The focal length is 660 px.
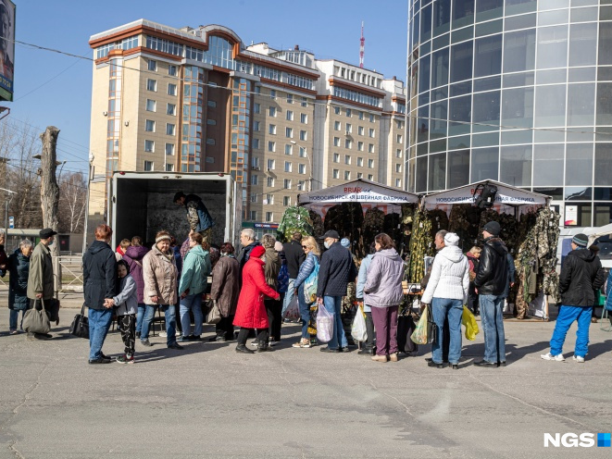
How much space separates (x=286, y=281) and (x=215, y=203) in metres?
5.92

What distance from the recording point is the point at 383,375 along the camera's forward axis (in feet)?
28.7

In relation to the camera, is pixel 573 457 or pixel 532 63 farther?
pixel 532 63

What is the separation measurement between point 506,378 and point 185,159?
201ft

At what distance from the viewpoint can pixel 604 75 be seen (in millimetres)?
27336

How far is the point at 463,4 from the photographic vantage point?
30636 mm

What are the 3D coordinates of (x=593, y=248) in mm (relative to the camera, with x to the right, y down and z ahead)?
(4895, 322, 11208)

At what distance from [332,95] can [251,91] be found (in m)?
12.1

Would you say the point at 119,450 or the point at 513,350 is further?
the point at 513,350

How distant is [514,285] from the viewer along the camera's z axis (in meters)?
15.3

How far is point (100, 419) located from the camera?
620 cm

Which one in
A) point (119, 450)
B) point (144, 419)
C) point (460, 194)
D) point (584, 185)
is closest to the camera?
point (119, 450)

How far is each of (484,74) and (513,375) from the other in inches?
918

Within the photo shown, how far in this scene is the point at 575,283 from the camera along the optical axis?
31.7 ft

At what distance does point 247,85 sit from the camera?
70715 mm

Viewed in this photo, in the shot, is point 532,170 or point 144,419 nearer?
point 144,419

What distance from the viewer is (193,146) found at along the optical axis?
67.6m

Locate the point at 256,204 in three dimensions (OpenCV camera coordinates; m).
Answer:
(-5.58, -2.74, 73.34)

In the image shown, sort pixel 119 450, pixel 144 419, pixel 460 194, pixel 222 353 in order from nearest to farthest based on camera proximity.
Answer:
pixel 119 450, pixel 144 419, pixel 222 353, pixel 460 194

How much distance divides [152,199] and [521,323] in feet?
31.0

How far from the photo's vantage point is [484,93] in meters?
29.6

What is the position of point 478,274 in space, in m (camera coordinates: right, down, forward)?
(2.41, 0.63, 9.22)

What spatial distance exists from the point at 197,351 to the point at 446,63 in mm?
24868
